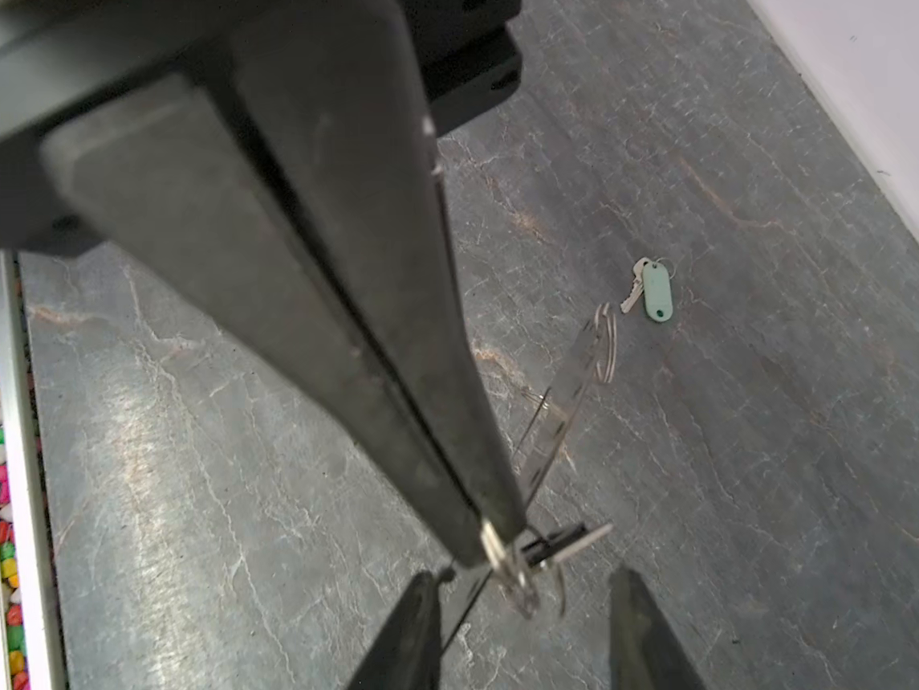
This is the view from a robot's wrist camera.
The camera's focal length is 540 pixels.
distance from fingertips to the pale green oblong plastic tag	37 cm.
